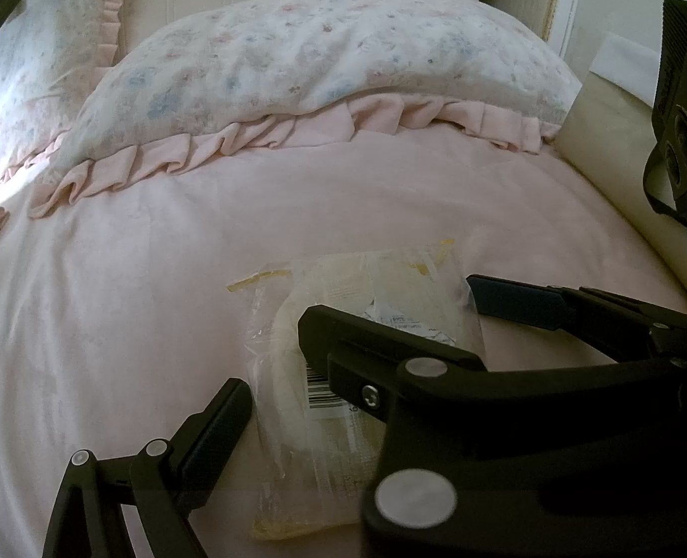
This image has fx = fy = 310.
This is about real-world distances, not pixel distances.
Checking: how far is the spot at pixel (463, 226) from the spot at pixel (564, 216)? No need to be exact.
Roughly 99 millimetres.
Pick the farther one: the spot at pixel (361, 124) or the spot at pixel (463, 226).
The farther one is the spot at pixel (361, 124).
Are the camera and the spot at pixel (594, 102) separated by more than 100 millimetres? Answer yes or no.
yes
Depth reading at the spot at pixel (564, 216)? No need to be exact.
Its depth is about 182 millimetres.
